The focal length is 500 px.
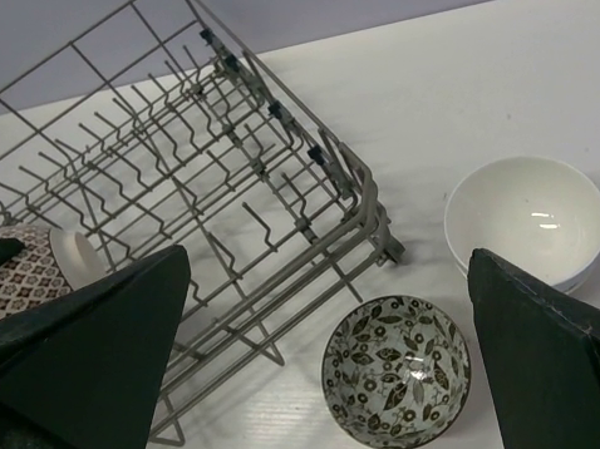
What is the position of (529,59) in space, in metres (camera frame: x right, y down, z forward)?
(0.264, -0.190, 0.540)

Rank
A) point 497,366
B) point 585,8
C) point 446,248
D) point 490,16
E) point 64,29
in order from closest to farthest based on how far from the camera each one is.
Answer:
point 497,366
point 446,248
point 585,8
point 490,16
point 64,29

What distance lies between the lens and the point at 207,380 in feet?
1.64

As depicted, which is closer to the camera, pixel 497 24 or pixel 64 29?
pixel 497 24

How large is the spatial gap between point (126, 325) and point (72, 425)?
24mm

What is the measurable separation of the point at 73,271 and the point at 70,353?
0.34 metres

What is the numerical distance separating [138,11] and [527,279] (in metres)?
0.70

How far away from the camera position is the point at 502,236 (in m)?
0.41

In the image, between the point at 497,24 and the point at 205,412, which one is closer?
the point at 205,412

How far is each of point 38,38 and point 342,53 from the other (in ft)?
1.49

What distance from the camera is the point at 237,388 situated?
485 millimetres

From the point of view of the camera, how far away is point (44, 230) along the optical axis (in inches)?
16.19

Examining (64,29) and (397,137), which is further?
(64,29)

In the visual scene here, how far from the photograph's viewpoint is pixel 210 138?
2.134ft

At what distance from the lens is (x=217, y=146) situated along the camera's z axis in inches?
25.22

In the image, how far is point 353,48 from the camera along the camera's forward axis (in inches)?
25.97

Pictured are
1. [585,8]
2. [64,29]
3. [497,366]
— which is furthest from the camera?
[64,29]

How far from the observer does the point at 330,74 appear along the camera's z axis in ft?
2.13

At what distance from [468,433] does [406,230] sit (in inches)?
7.66

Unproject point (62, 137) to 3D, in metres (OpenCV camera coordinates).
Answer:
(-0.368, -0.136, 0.793)

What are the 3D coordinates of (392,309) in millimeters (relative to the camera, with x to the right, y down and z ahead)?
(78, 71, 415)

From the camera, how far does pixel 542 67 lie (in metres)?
0.53
